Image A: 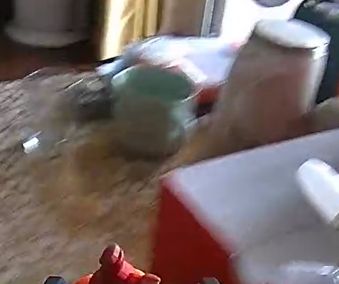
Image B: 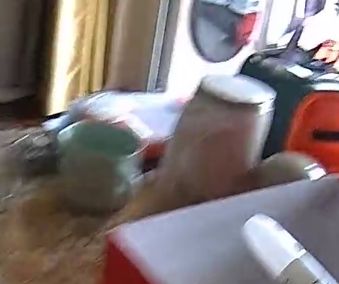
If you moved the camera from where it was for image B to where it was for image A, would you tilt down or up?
Down
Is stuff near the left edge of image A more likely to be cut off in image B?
Yes
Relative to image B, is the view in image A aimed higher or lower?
Lower
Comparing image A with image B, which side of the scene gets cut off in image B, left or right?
Left
